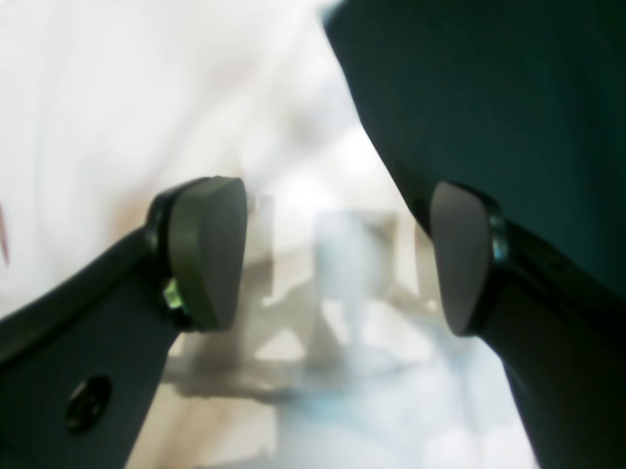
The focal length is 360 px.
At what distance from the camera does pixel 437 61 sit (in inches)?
5.89

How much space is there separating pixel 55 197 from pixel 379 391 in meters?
0.177

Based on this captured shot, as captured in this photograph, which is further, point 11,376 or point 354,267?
point 354,267

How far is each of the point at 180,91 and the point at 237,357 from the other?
0.410 ft

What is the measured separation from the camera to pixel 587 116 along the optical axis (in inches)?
5.85

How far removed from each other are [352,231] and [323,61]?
0.245 feet

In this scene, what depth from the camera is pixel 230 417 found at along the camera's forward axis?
0.593 ft

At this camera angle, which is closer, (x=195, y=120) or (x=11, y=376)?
(x=11, y=376)

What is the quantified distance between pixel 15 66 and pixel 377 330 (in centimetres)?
20.0

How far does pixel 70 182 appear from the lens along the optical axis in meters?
0.169

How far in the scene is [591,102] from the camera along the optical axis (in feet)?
0.485

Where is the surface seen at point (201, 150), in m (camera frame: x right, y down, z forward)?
(-0.049, -0.038, 0.163)

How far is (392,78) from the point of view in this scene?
0.152 metres

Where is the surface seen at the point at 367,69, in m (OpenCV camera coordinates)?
(0.024, -0.071, 0.152)

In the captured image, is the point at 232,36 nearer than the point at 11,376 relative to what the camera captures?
No

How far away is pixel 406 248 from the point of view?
6.38 inches

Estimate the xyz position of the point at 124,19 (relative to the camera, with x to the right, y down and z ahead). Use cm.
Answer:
(-8.0, -9.1, 15.7)

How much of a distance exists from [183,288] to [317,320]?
0.097 metres

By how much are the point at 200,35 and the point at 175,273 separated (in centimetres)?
12.1

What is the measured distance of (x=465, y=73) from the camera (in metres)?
0.150

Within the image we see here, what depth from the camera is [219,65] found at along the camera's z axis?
0.515 ft
